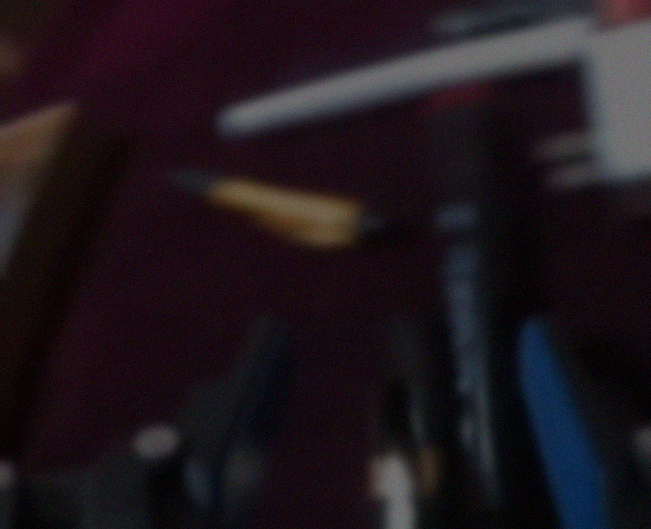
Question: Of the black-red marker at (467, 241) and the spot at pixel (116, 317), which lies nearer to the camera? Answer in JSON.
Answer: {"estimate": "black-red marker at (467, 241)"}

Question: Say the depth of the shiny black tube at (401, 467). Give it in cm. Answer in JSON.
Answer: {"estimate_cm": 12.4}

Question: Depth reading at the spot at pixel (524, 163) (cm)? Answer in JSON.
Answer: {"estimate_cm": 15.9}

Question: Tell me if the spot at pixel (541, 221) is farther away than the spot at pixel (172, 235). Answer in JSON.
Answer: {"estimate": false}

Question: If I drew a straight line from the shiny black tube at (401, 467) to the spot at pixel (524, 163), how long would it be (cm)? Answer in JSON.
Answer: {"estimate_cm": 9.2}

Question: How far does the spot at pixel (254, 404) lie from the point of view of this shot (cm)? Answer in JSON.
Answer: {"estimate_cm": 9.6}

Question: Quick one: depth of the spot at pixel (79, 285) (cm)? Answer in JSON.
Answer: {"estimate_cm": 28.1}

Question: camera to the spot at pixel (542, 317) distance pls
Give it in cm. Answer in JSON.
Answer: {"estimate_cm": 11.1}

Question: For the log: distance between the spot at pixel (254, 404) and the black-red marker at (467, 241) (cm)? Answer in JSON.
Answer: {"estimate_cm": 6.7}

